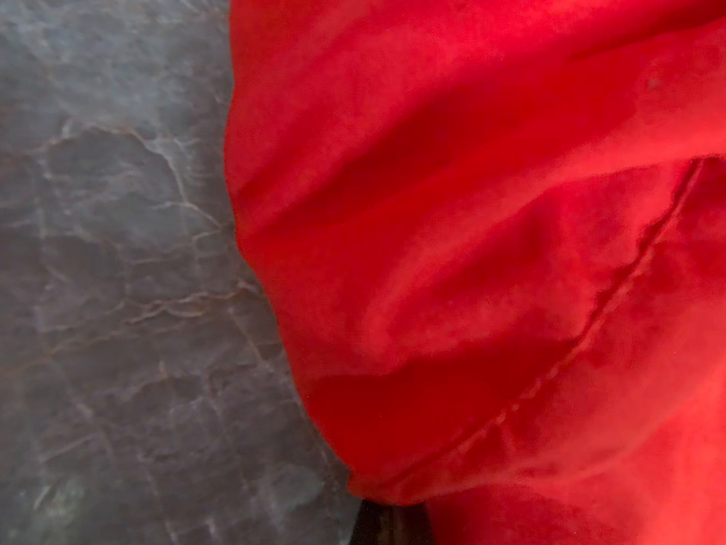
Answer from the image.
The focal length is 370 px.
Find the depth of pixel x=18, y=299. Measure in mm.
78 millimetres, roughly.
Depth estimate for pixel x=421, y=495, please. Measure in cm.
Approximately 7.9 centimetres.
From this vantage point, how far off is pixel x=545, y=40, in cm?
Estimated at 7.6 centimetres.
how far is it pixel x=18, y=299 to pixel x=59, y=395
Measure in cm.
approx 1.9 centimetres
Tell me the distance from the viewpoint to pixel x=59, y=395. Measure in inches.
Estimated at 3.2 inches.
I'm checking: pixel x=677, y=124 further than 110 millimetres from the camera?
no
